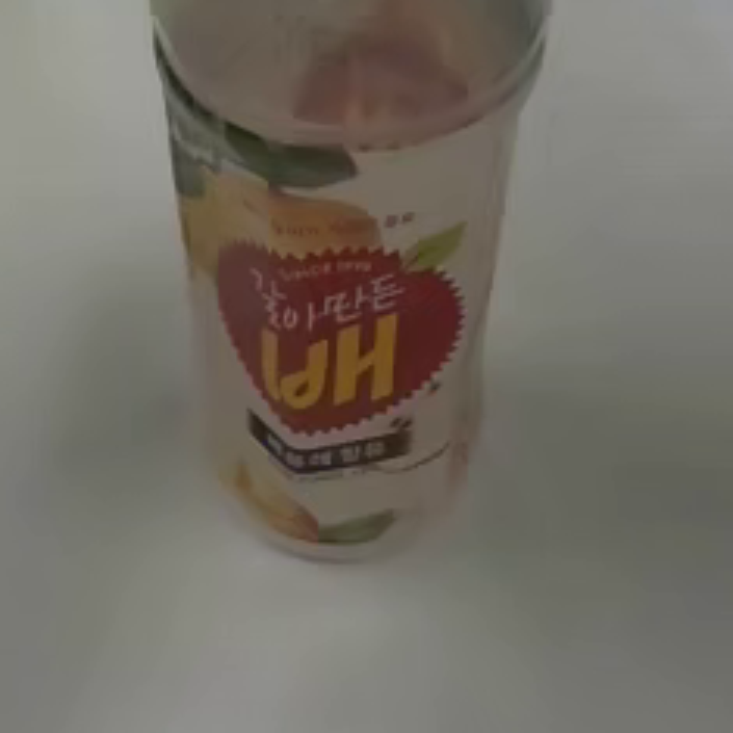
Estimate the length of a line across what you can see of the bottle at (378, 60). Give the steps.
Physical span ~ 6.1 cm
Endpoints: (160, 60), (538, 60)
Span in pixels = 538 - 160 = 378 px
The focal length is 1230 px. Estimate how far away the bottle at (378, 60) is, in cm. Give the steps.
Depth = focal length * physical span / span in pixels = 1230 * 6.1 / 378 = 19.8 cm
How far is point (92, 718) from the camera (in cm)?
26.7
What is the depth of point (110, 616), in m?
0.283
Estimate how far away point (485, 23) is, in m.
0.188
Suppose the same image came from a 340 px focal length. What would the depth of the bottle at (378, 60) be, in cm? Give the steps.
Depth = focal length * physical span / span in pixels = 340 * 6.1 / 378 = 5.5 cm
